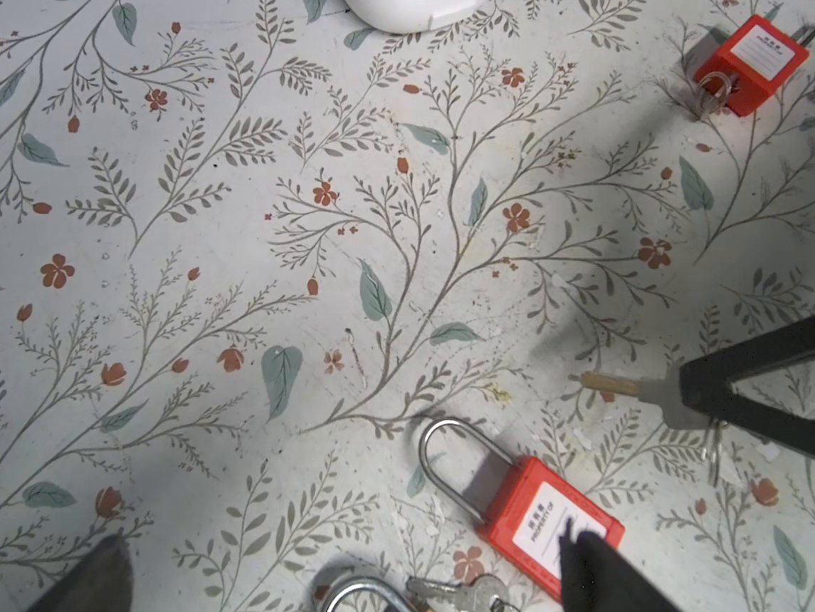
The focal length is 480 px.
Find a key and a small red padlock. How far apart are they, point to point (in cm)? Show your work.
Key: at (482, 599), depth ~ 20.5 cm
Small red padlock: at (534, 504), depth ~ 20.0 cm
Offset in the image plane ~ 4.5 cm
Depth offset = 20.5 - 20.0 = 0.5 cm
Total distance = sqrt(offset in the image plane**2 + depth offset**2) = sqrt(4.5**2 + 0.5**2) = 4.5 cm
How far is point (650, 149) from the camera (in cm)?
28.1
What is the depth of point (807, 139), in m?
0.287
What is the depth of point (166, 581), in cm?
20.3
